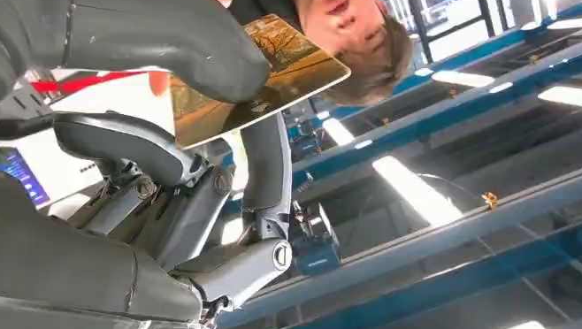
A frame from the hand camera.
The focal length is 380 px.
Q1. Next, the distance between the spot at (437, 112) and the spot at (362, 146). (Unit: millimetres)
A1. approximately 842 millimetres

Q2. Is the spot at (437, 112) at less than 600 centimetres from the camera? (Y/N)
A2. Y

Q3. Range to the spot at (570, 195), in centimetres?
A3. approximately 233 centimetres

